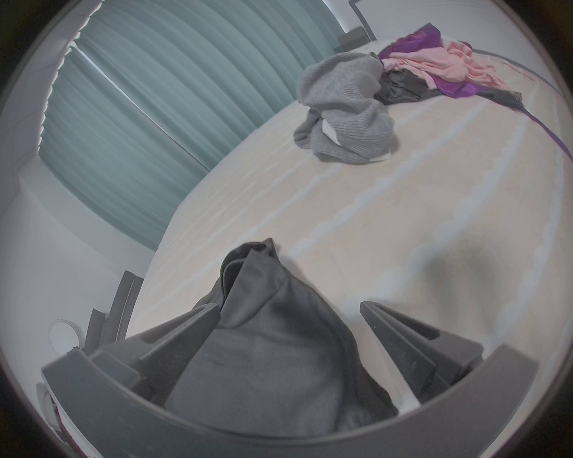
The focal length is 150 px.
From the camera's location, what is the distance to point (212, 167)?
4.348 ft

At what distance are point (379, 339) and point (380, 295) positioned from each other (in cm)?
3.5

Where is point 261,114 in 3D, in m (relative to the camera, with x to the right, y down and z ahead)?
(-0.202, -0.940, 1.086)

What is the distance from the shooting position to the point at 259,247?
0.534ft

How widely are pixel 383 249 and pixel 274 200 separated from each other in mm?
172

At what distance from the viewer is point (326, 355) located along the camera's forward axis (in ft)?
0.271

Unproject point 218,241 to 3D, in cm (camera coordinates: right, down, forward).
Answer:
(-13.0, 2.3, 28.3)

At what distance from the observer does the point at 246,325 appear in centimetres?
12.9

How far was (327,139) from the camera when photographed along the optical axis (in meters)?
0.194

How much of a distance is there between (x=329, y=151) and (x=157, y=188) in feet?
6.098

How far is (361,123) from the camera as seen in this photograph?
0.133m

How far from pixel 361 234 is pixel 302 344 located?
0.100 metres

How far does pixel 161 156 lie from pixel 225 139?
0.658m

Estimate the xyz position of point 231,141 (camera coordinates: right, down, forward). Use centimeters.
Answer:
(-47.6, -76.8, 119.4)

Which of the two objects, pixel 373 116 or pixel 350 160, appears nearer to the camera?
pixel 373 116

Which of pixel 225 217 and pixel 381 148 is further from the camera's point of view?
pixel 225 217

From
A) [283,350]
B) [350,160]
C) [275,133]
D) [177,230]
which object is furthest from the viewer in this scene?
[177,230]

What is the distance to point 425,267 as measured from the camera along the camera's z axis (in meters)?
0.083

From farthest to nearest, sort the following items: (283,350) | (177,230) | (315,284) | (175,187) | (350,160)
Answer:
(175,187) > (177,230) > (350,160) > (315,284) > (283,350)

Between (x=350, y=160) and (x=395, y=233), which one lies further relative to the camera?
(x=350, y=160)

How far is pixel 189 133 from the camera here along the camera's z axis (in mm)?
1059

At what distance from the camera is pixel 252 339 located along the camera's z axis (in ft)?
0.391

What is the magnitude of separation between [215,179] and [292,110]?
478 mm
